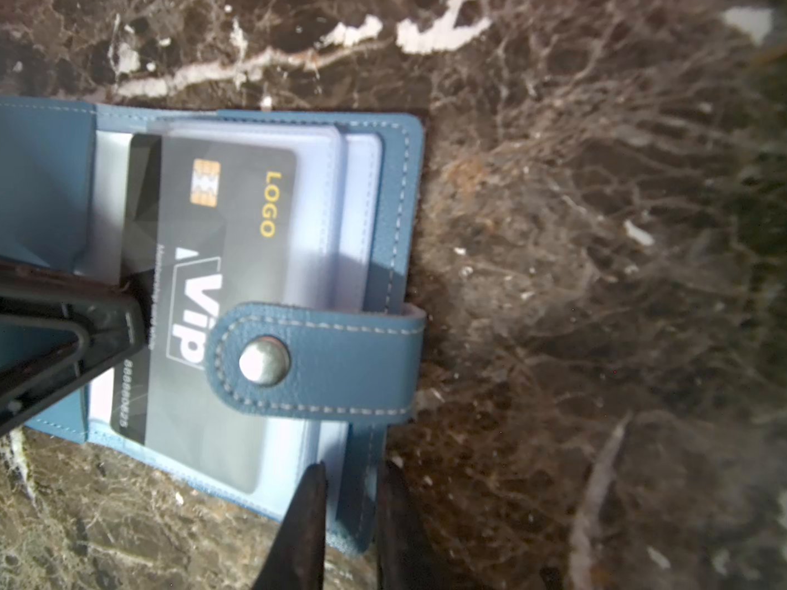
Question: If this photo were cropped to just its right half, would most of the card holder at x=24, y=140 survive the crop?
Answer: no

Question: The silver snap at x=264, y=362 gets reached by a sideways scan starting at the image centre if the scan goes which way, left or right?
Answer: left

